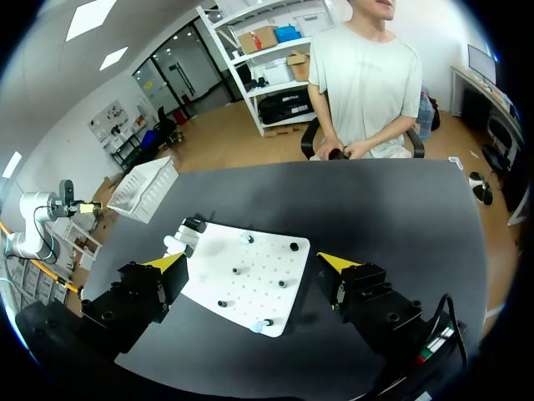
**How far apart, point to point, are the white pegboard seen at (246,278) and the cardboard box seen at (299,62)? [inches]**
64.0 inches

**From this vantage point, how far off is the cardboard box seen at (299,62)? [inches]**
46.6 inches

